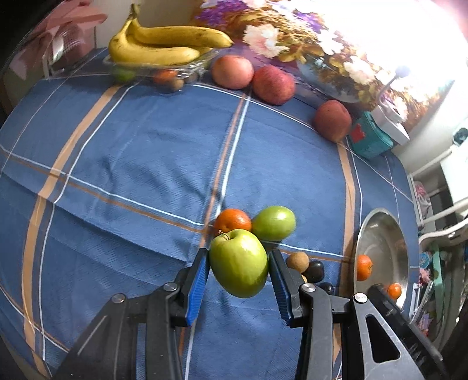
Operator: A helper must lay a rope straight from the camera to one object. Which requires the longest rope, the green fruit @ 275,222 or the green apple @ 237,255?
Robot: the green fruit
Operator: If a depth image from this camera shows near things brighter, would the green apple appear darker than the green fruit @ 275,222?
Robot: no
